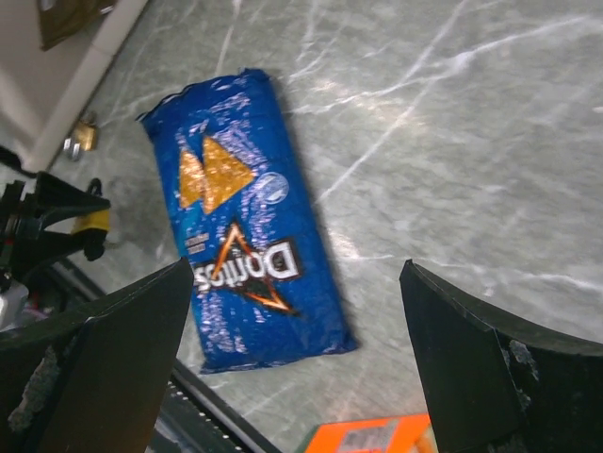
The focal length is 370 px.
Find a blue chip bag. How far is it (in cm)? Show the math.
Pixel: (267, 309)
Endpoints: (210, 80), (280, 364)
Span in pixels = √((280 − 210)² + (364 − 80)²) = 292 px
Physical span ≈ 28.8 cm
Distance = focal length × physical span / span in pixels = 370 × 28.8 / 292 = 36.5 cm
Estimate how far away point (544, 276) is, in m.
0.280
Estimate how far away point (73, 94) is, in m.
0.477
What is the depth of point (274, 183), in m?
0.340
